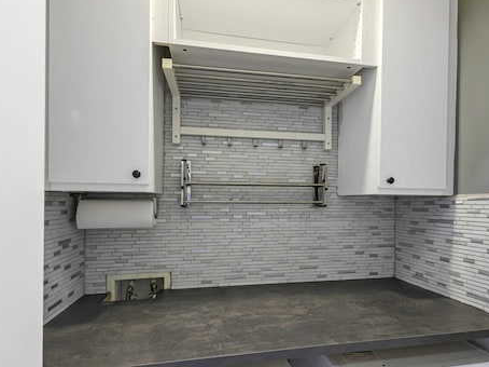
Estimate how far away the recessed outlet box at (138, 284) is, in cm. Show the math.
Edges: (105, 288), (171, 283)
True size ≈ 35.4 cm
Size in pixels = √((171 − 105)² + (288 − 283)²) = 66 px
Focal length ≈ 290 px
Distance = focal length × true size ÷ size in pixels = 290 × 35.4 ÷ 66 = 155.5 cm
